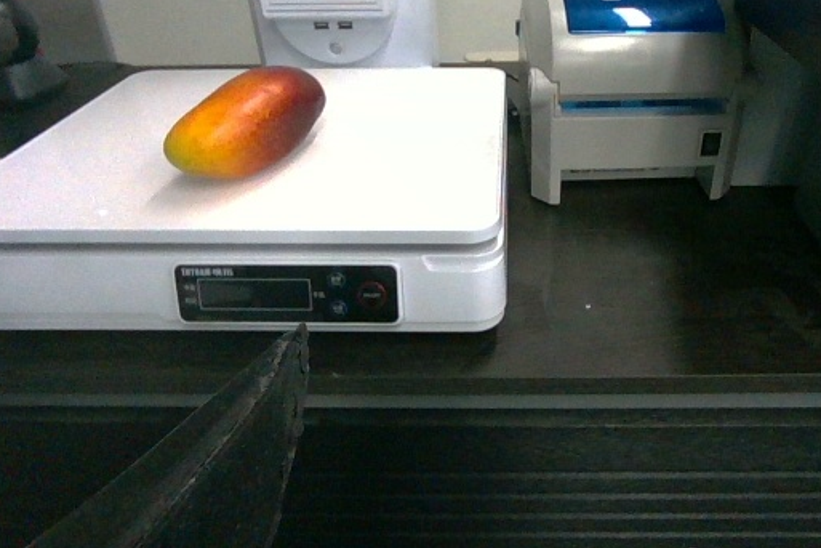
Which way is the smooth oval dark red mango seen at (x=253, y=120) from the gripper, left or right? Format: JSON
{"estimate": "left"}
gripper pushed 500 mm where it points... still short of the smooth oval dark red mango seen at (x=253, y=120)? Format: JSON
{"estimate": false}
